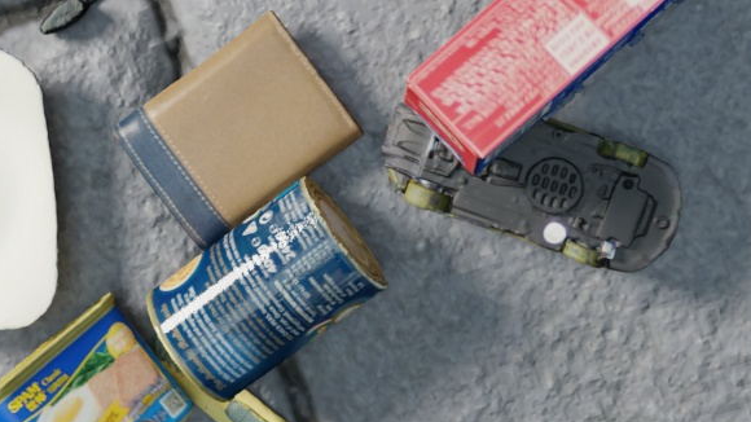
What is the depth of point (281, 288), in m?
0.608
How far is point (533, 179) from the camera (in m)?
0.610
